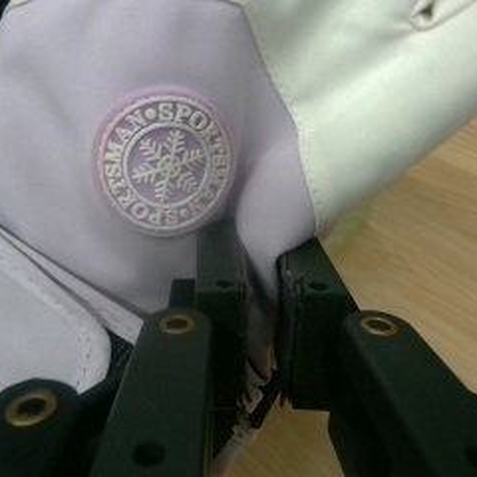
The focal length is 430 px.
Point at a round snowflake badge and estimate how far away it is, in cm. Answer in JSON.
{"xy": [165, 158], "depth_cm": 9.6}
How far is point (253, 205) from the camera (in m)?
0.101
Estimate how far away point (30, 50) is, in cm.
9.3
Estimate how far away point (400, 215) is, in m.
0.313
